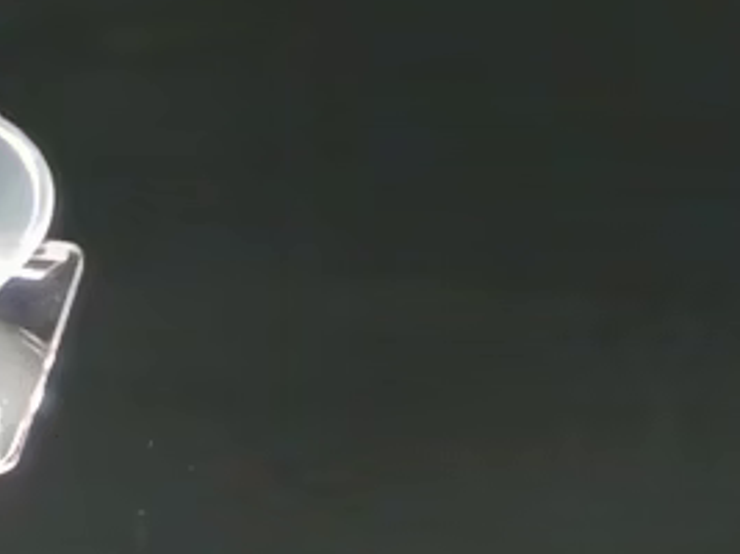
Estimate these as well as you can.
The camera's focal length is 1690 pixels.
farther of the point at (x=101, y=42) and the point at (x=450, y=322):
The point at (x=101, y=42).
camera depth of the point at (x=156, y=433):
61.9 centimeters.
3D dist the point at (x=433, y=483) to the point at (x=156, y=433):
10.4 centimeters.
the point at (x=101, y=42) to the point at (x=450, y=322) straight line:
24.1 centimeters.
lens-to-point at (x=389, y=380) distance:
64.0 centimeters.
